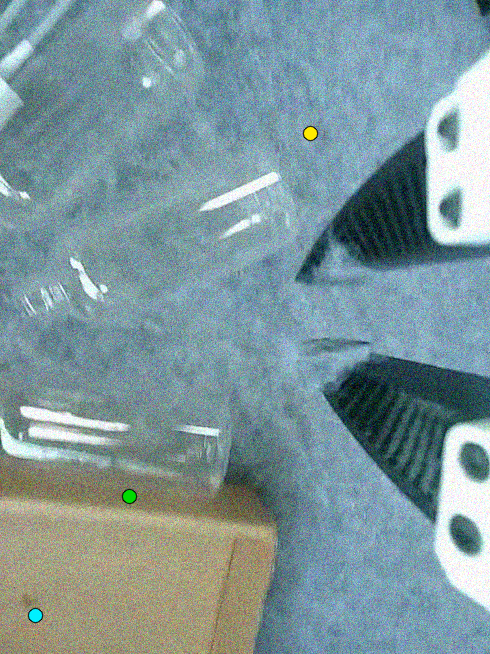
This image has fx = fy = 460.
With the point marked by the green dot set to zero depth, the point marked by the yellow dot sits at 2.9 centimetres.
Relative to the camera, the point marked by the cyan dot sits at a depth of 21.0 centimetres.
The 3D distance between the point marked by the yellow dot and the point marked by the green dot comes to 17.6 centimetres.
